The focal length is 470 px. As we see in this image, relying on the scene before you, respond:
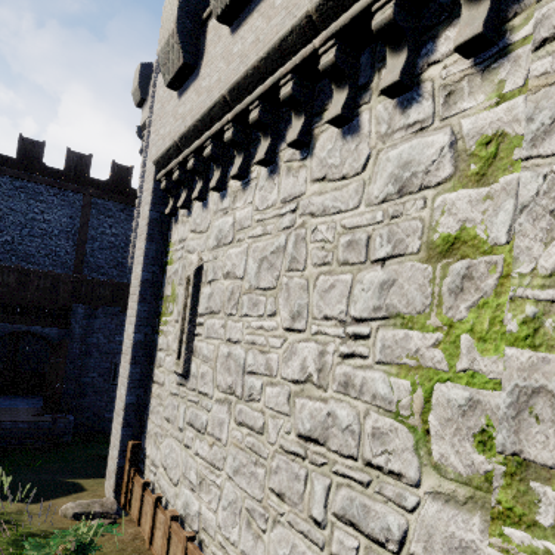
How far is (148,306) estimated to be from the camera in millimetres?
12105

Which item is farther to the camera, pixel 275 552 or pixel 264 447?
pixel 264 447

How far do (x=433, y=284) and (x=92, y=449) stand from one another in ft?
49.8

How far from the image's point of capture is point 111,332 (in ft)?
63.6

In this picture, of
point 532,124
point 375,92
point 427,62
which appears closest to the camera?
point 532,124

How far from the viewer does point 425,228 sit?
429 cm

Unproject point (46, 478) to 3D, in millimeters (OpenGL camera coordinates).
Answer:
(-5898, -5326, -12952)

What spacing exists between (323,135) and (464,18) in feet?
7.88

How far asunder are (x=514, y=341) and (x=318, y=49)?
4.36 m

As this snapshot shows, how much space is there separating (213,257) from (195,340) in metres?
1.65

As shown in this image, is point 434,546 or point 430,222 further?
point 430,222

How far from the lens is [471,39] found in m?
3.93

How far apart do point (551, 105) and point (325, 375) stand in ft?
11.3

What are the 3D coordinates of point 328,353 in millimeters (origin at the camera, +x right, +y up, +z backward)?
(615, -892, -5363)

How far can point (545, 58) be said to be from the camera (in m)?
3.43

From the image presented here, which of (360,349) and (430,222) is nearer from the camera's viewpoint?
(430,222)

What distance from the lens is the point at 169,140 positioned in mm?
11468

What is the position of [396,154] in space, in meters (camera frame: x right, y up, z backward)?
(1.26, 1.25, -4.87)

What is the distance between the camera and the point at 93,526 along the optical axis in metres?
8.01

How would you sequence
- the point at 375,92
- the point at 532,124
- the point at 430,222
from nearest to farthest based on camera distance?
the point at 532,124
the point at 430,222
the point at 375,92

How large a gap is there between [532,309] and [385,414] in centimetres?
180

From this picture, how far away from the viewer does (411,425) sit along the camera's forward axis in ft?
13.2

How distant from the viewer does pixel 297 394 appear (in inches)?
229
